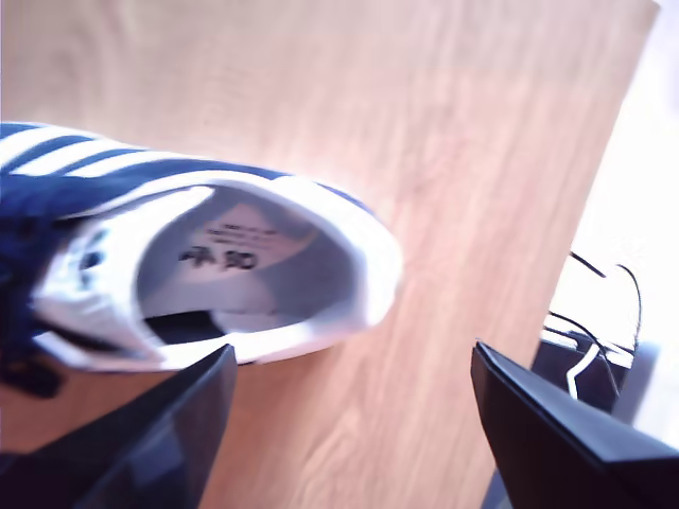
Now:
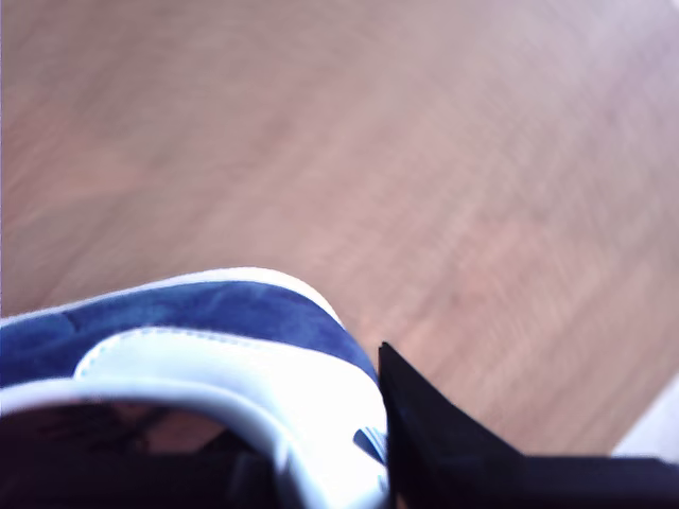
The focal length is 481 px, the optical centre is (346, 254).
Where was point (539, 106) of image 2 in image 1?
[438, 52]
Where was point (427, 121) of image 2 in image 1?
[369, 93]
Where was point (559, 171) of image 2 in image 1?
[470, 87]
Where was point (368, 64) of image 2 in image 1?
[320, 75]
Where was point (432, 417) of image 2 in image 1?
on the gripper
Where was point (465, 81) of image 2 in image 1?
[383, 58]
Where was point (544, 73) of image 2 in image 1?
[433, 30]
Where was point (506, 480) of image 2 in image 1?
on the gripper
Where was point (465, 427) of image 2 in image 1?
on the gripper
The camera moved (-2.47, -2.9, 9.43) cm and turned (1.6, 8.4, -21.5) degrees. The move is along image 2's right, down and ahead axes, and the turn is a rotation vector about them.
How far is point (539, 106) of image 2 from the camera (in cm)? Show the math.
Same point in image 1: (438, 52)
Lens distortion: small
Corrected for the turn = (438, 52) rotated by (-1.6, -8.4, 21.5) degrees = (430, 106)
Shift in x = 430 - 539 = -109 px
Pixels from centre = 430 - 346 = 84 px
Depth = (focal length · move right - pixels from centre · move ahead) / shift = (481 · (-2.47) - 84 · 9.43) / (-109) = (-1188.07 - 792.12) / (-109) = -1980.19 / (-109) = 18.2 cm
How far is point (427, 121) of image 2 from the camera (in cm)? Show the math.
Same point in image 1: (369, 93)
Lens distortion: small
Corrected for the turn = (369, 93) rotated by (-1.6, -8.4, 21.5) degrees = (354, 115)
Shift in x = 354 - 427 = -73 px
Pixels from centre = 354 - 346 = 8 px
Depth = (focal length · move right - pixels from centre · move ahead) / shift = (481 · (-2.47) - 8 · 9.43) / (-73) = (-1188.07 - 75.44) / (-73) = -1263.51 / (-73) = 17.3 cm
